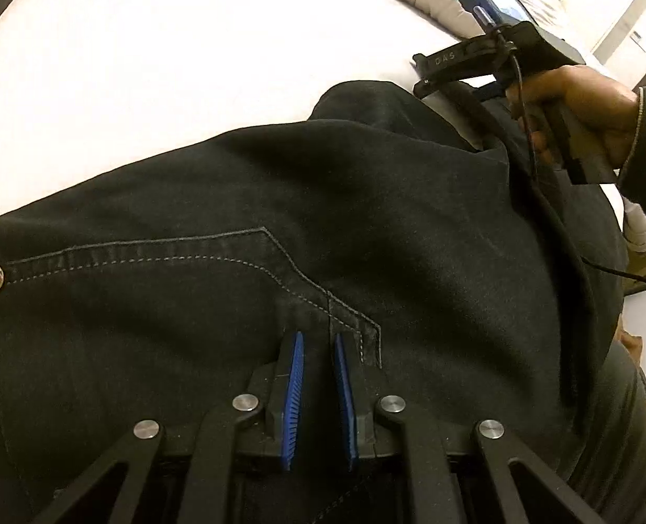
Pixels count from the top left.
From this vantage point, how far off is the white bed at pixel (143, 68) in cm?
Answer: 22.2 cm
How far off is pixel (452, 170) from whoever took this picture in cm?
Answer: 17.5 cm
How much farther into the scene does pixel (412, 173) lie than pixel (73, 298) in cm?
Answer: 5.6 cm
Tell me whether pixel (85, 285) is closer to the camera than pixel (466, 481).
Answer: No
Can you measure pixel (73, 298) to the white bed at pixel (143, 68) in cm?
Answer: 22.9 cm
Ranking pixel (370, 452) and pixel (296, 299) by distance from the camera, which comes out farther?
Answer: Pixel (296, 299)
